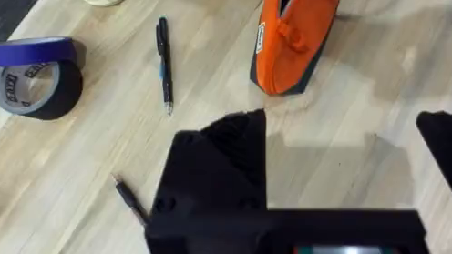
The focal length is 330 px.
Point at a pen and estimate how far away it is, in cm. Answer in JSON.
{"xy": [164, 63], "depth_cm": 46.3}
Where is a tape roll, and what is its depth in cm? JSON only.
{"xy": [36, 76], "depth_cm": 48.2}
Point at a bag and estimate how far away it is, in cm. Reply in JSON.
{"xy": [302, 13], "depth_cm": 37.5}
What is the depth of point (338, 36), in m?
0.45
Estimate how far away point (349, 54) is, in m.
0.45
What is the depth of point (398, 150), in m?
0.41
